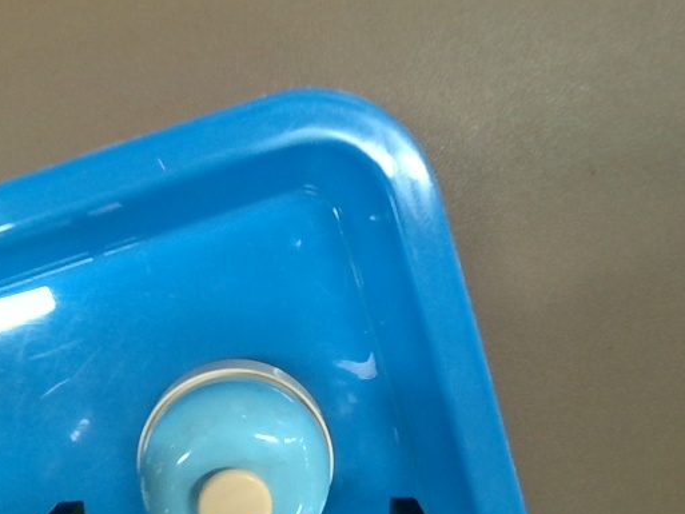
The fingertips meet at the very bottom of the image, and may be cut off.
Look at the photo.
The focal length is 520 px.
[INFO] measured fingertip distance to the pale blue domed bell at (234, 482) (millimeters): 31
